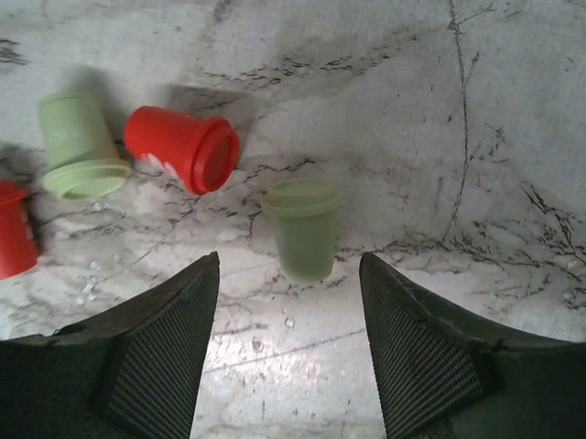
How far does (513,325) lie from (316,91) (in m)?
0.160

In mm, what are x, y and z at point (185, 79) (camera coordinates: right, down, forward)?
(-54, -70, 175)

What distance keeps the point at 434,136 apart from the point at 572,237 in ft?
0.292

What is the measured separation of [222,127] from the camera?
0.512ft

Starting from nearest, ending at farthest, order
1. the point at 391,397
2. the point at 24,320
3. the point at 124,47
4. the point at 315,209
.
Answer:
the point at 391,397
the point at 315,209
the point at 124,47
the point at 24,320

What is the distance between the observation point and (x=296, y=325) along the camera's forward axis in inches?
7.61

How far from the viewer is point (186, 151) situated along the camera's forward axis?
0.148 m

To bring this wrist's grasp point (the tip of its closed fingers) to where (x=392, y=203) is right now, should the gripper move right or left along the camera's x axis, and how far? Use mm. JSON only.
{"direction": "right", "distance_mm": 55}

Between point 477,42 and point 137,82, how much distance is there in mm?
165

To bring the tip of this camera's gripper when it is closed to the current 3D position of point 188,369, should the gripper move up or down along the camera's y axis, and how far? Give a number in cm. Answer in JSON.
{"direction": "down", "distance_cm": 2.7}

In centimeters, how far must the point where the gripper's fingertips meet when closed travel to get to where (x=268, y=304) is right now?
5.1

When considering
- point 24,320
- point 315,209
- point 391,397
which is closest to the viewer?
point 391,397

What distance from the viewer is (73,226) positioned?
188 millimetres

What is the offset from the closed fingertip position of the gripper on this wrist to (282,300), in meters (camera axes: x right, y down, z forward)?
(-0.001, 0.024, 0.042)

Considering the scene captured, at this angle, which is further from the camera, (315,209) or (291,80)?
(291,80)

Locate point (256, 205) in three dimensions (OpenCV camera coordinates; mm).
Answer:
(-19, -8, 184)

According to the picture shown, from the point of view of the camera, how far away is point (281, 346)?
0.196 metres

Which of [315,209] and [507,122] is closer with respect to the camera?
[315,209]

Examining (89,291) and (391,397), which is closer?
(391,397)

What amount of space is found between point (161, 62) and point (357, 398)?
0.204 m

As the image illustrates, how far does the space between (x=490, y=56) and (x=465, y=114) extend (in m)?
0.029

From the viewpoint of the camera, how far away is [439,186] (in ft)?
0.590

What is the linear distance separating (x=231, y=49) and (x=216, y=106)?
28 millimetres

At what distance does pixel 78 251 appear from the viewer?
0.190 meters

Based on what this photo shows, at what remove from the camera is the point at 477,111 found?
174mm

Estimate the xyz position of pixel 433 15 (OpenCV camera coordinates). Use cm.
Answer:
(6.5, -9.7, 16.8)

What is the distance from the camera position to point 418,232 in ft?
0.603
